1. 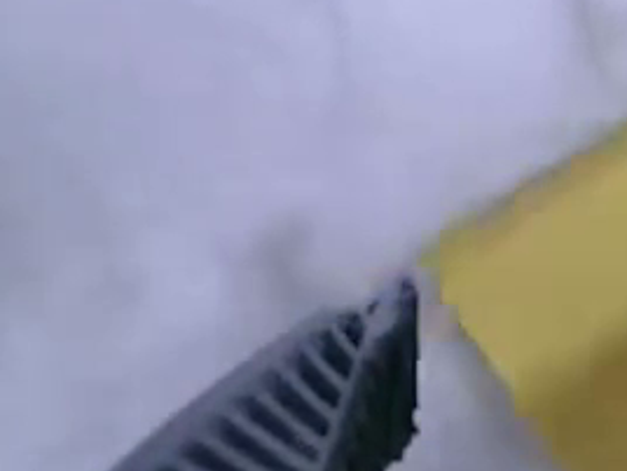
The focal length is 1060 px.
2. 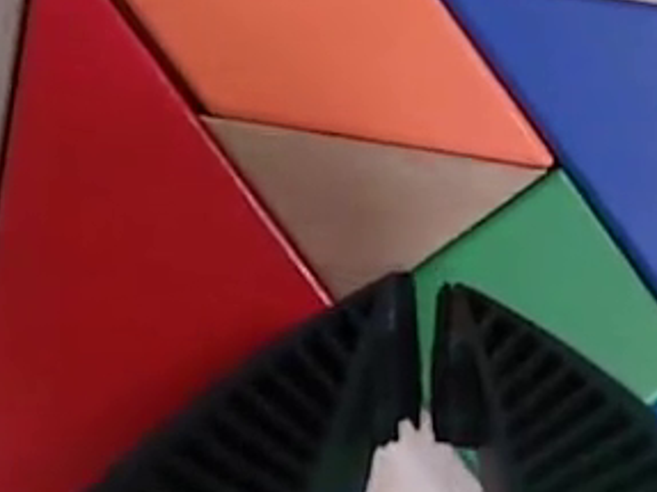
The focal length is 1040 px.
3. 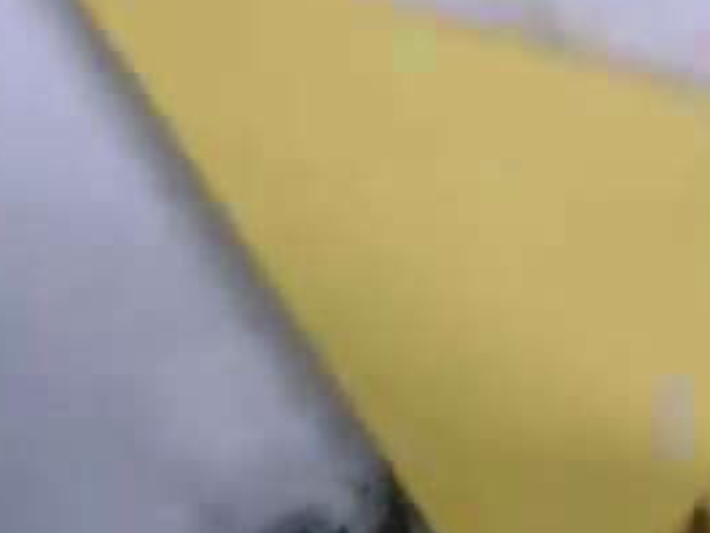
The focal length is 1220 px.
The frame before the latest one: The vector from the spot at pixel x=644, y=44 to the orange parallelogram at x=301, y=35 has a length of 47 millimetres.
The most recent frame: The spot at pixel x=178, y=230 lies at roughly 123 millimetres from the camera.
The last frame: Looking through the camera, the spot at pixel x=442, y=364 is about 125 millimetres away.
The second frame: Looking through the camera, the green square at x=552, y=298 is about 141 millimetres away.
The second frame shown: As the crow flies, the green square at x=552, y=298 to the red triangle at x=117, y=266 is 60 millimetres.
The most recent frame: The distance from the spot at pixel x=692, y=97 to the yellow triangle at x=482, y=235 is 24 millimetres.
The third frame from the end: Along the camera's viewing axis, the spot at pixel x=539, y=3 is 114 millimetres out.
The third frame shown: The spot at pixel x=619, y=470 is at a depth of 126 millimetres.
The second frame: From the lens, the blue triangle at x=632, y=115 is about 138 millimetres away.
